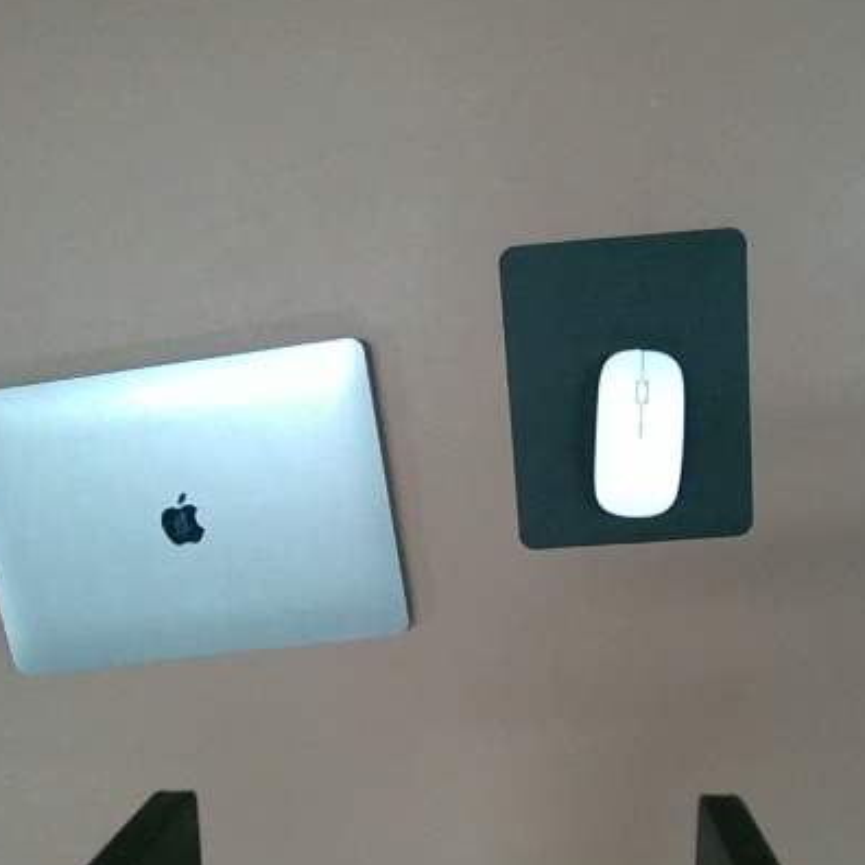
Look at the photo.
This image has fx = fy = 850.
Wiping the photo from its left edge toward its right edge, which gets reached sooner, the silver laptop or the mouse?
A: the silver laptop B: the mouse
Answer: A
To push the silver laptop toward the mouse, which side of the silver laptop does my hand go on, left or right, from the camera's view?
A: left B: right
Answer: A
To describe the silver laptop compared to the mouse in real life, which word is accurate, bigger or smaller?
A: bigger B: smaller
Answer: A
